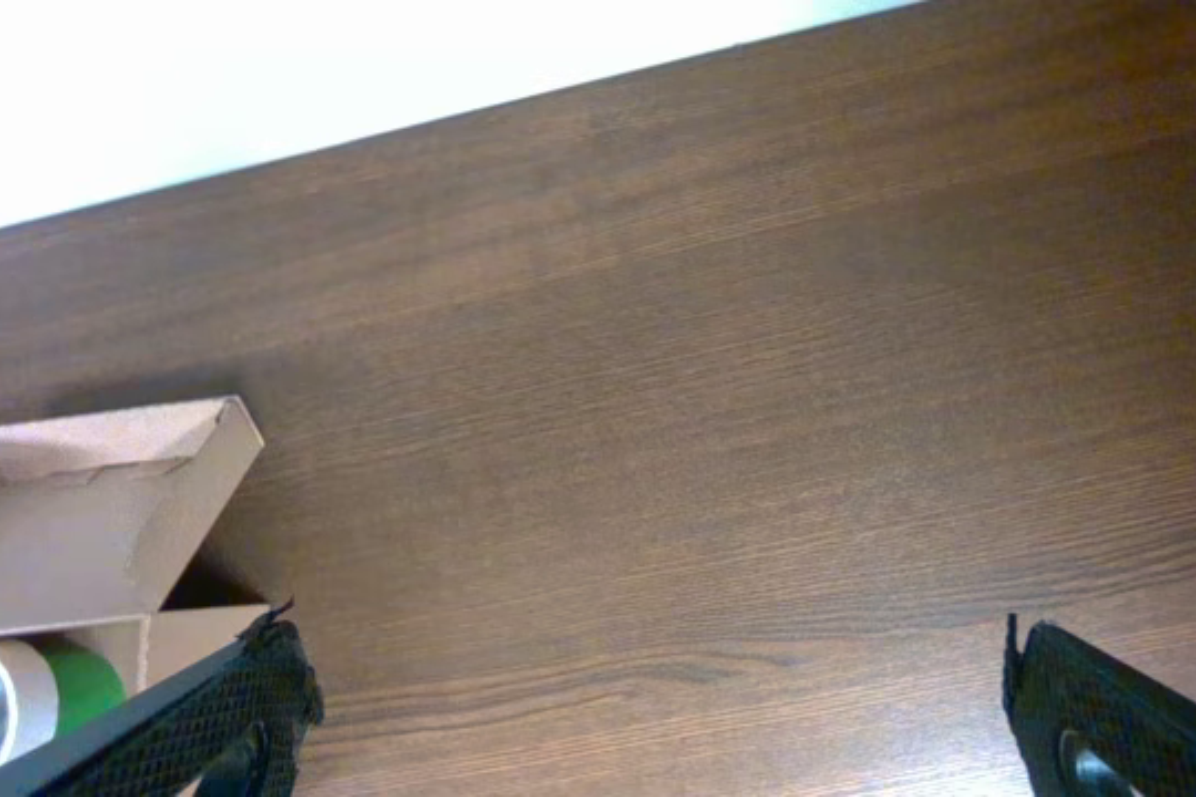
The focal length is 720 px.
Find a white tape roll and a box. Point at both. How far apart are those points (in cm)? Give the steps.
White tape roll: pixel (9, 682), depth ≈ 38.7 cm
Box: pixel (98, 490), depth ≈ 45.6 cm
Gap across the image ≈ 9.6 cm
Depth gap = 45.6 - 38.7 = 6.9 cm
Distance = sqrt(gap across the image^2 + depth gap^2) = sqrt(9.6^2 + 6.9^2) = 11.8 cm
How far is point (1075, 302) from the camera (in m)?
0.461
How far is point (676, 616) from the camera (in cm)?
43.8
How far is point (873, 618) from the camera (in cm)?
42.8
